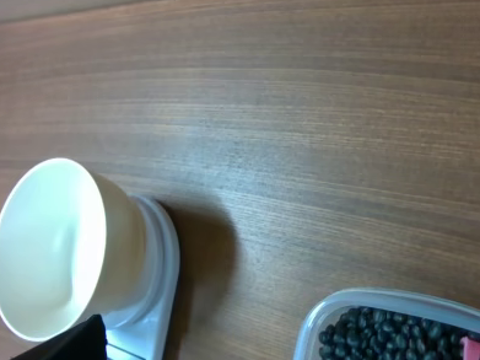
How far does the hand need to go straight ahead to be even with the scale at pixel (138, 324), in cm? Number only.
24
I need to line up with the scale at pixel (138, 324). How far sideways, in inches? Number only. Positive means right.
-6
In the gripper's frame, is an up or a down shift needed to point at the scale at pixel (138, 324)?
down
